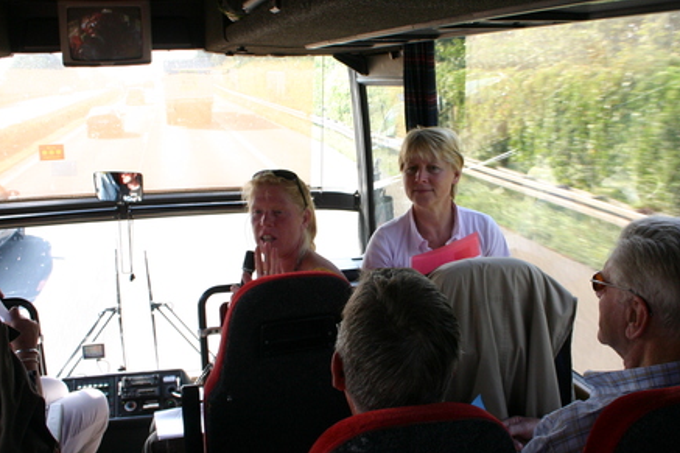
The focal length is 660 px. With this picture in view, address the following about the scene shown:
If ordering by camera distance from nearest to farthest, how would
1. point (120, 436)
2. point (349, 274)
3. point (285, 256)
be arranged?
point (285, 256) < point (120, 436) < point (349, 274)

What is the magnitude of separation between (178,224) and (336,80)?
192 cm

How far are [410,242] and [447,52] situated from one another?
1418mm

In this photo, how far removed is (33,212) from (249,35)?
2.42 metres

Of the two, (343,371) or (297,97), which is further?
(297,97)

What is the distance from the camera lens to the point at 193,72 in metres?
4.92

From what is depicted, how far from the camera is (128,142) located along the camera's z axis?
16.6 feet

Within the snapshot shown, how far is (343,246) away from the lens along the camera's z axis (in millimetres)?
5632

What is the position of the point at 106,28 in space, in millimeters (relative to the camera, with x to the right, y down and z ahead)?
(-1420, -1206, 4068)

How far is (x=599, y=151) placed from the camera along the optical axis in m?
2.49

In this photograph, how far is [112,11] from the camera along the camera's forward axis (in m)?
4.05

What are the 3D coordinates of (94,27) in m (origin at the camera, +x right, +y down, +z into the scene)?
(-1.49, -1.21, 4.06)

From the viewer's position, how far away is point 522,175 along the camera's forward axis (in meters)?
3.04

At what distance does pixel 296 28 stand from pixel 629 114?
1.50m

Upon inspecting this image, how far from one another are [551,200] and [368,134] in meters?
2.54

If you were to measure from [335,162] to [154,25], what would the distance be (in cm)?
170

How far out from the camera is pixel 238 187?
5316 mm

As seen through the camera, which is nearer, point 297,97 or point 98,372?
point 98,372

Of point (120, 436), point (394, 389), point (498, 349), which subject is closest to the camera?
point (394, 389)

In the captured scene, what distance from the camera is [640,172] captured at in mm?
2309

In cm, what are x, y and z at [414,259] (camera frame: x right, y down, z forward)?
(28, 12, 247)

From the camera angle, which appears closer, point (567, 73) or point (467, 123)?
point (567, 73)

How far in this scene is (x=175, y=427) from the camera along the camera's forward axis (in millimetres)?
2586
